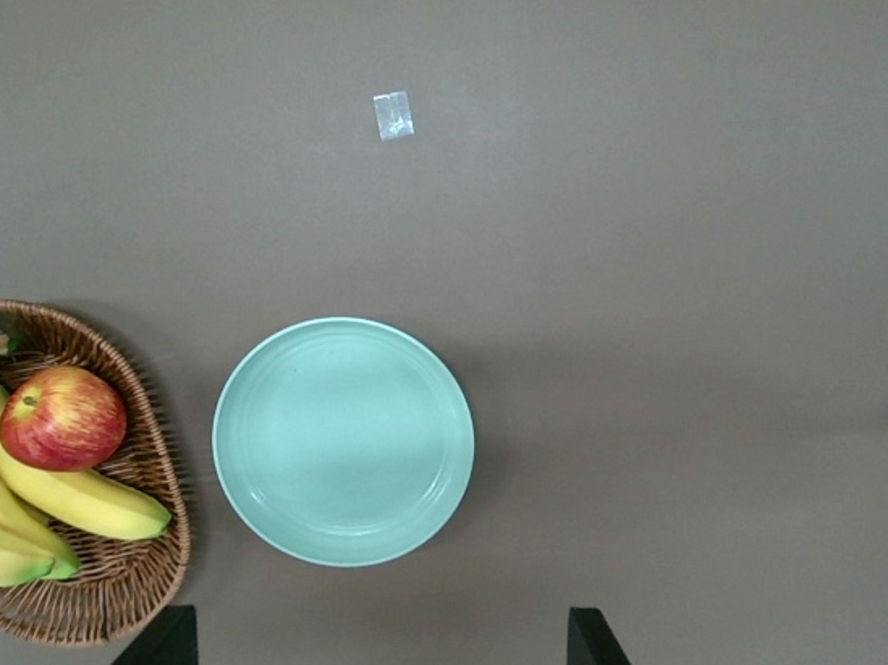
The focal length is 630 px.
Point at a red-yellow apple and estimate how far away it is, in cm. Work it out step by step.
Location: (65, 418)
Opposite edges: (63, 366), (63, 470)
Size in pixels = 470 - 366 = 104 px
True size ≈ 7.1 cm
Depth = focal length * true size / size in pixels = 630 * 7.1 / 104 = 43.0 cm
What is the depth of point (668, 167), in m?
0.456
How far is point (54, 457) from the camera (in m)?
0.419
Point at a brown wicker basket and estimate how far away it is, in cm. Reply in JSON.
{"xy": [125, 580], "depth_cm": 51.3}
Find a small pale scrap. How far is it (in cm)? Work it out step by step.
Location: (392, 105)
Opposite edges: (389, 95), (398, 136)
Size in pixels = sqrt((398 - 389)^2 + (136 - 95)^2) = 42 px
True size ≈ 2.9 cm
Depth = focal length * true size / size in pixels = 630 * 2.9 / 42 = 43.5 cm
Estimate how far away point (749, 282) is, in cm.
47.5
